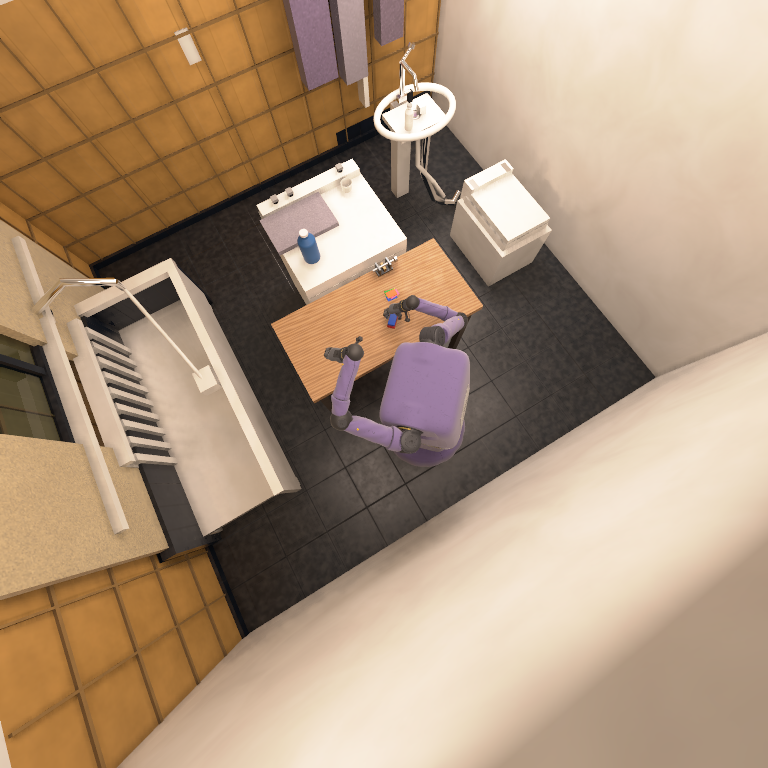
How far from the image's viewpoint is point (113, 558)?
1.628 meters

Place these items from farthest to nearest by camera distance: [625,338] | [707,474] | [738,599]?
[625,338] > [707,474] > [738,599]

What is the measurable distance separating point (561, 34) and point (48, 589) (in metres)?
3.683

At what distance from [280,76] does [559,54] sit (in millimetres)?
1871

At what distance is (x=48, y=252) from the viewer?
8.080ft

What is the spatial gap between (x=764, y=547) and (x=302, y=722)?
36.59 inches

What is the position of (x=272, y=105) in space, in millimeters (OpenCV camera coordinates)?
(-850, -2122, 2760)

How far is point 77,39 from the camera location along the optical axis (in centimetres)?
195.9

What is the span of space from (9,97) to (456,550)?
330.7cm

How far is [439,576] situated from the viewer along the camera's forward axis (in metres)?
1.216

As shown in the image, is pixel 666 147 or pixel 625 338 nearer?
pixel 666 147

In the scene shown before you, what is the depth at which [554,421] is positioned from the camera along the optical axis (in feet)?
8.800

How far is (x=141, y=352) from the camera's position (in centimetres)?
268.3

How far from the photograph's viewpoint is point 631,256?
7.921ft

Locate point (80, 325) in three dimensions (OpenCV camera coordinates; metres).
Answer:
(-1.872, -0.361, 2.234)

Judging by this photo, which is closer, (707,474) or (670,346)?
(707,474)

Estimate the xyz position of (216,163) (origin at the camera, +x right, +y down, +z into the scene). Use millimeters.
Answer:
(-1348, -1774, 2914)

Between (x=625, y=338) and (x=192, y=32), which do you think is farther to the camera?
(x=625, y=338)

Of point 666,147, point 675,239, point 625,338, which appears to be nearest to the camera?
point 666,147

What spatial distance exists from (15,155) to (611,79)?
139.08 inches

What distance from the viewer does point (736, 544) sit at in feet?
1.788

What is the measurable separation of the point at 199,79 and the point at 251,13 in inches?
20.07

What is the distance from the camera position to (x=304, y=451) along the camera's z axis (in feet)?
8.779
